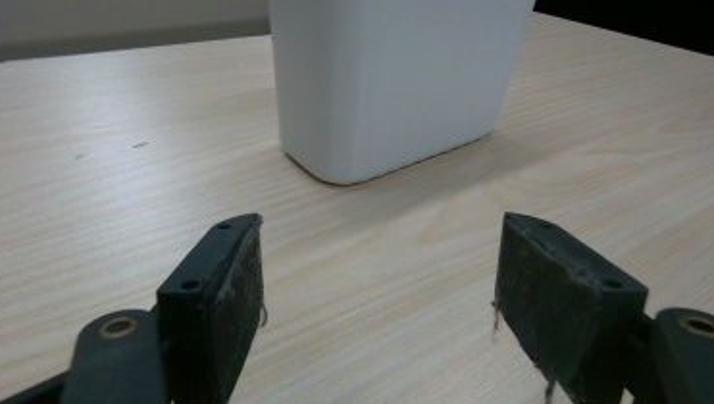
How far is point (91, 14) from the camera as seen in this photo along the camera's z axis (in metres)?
1.253

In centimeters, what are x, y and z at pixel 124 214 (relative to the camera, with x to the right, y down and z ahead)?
(-10.5, 0.6, 18.4)

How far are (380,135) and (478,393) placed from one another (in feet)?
0.420

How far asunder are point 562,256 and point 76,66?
1.336ft

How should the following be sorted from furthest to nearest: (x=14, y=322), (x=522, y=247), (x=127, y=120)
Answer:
(x=127, y=120) → (x=14, y=322) → (x=522, y=247)

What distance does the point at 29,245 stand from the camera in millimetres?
162

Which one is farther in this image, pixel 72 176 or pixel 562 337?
pixel 72 176

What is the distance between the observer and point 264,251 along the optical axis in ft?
0.567

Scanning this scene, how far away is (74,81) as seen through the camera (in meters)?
0.318

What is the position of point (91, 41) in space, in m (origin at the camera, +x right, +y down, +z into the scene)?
(-0.838, -0.507, 1.293)

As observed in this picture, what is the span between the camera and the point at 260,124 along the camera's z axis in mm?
278

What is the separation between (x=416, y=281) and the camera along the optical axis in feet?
0.545

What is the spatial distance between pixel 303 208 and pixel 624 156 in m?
0.220

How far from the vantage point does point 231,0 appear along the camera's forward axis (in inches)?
56.13

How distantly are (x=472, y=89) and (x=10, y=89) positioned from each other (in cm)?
32.6

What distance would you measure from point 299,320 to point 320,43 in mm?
116

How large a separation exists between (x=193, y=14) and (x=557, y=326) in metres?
1.578

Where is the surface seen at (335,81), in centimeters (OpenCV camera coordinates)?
(-1.0, -5.4, 18.8)

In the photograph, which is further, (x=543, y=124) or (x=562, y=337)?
(x=543, y=124)

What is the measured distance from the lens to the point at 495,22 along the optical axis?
8.68 inches

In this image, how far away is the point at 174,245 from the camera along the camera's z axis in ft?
0.559

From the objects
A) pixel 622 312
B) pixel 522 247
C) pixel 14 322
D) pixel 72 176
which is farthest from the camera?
pixel 72 176

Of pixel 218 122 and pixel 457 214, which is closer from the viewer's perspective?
pixel 457 214
